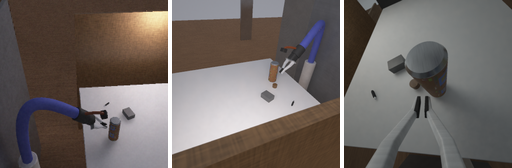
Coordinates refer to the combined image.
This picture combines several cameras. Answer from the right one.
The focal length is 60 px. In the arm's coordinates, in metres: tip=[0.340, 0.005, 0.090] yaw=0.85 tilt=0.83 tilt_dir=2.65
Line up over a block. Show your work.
Block: at (396, 64)
Going straight down, the gripper lands at: (430, 102)
Gap right in the picture ≈ -0.114 m
Gap up in the picture ≈ 0.136 m
Picture right, in the arm's axes = (cos(yaw), sin(yaw)) = (cos(0.85), sin(0.85)) = (0.660, 0.751)
Picture up, in the arm's axes = (-sin(yaw), cos(yaw)) = (-0.751, 0.660)
Move = gap right * picture right + gap up * picture up = -0.114 * (0.660, 0.751) + 0.136 * (-0.751, 0.660) = (-0.177, 0.004) m
New position = tip + move = (0.340, 0.005) + (-0.177, 0.004) = (0.163, 0.009) m
Distance to move = sqrt((-0.177)^2 + 0.004^2) = 0.177 m
Lined up before the move (within 0.02 m)? 0.177 >= 0.02, so no
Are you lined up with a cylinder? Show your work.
Cylinder: at (414, 84)
Going straight down, the gripper lands at: (430, 102)
Gap right in the picture ≈ -0.043 m
Gap up in the picture ≈ 0.054 m
Picture right, in the arm's axes = (cos(yaw), sin(yaw)) = (cos(0.85), sin(0.85)) = (0.660, 0.751)
Picture up, in the arm's axes = (-sin(yaw), cos(yaw)) = (-0.751, 0.660)
Move = gap right * picture right + gap up * picture up = -0.043 * (0.660, 0.751) + 0.054 * (-0.751, 0.660) = (-0.069, 0.003) m
New position = tip + move = (0.340, 0.005) + (-0.069, 0.003) = (0.271, 0.008) m
Distance to move = sqrt((-0.069)^2 + 0.003^2) = 0.069 m
Lined up (within 0.02 m)? 0.069 >= 0.02, so no
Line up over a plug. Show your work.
Plug: at (373, 94)
Going straight down, the gripper lands at: (430, 102)
Gap right in the picture ≈ -0.208 m
Gap up in the picture ≈ 0.035 m
Picture right, in the arm's axes = (cos(yaw), sin(yaw)) = (cos(0.85), sin(0.85)) = (0.660, 0.751)
Picture up, in the arm's axes = (-sin(yaw), cos(yaw)) = (-0.751, 0.660)
Move = gap right * picture right + gap up * picture up = -0.208 * (0.660, 0.751) + 0.035 * (-0.751, 0.660) = (-0.164, -0.133) m
New position = tip + move = (0.340, 0.005) + (-0.164, -0.133) = (0.176, -0.128) m
Distance to move = sqrt((-0.164)^2 + (-0.133)^2) = 0.211 m
Lined up before the move (within 0.02 m)? 0.211 >= 0.02, so no
